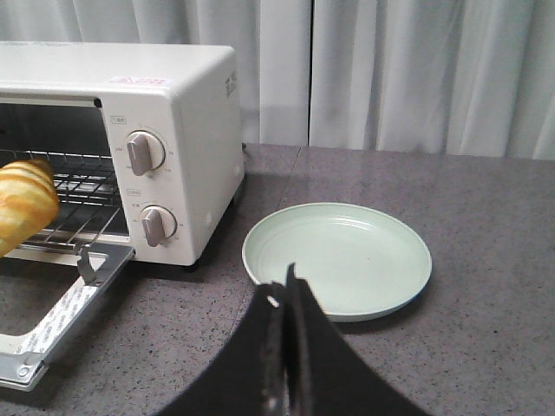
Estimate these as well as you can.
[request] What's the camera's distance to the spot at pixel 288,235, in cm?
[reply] That's 50.8 cm.
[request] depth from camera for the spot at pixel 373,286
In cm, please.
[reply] 43.2 cm.
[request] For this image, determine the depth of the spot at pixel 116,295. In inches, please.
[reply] 17.2 in or so.
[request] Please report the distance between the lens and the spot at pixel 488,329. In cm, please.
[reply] Approximately 39.0 cm.
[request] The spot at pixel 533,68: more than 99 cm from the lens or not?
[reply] no
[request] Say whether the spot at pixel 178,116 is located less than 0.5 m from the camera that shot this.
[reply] yes
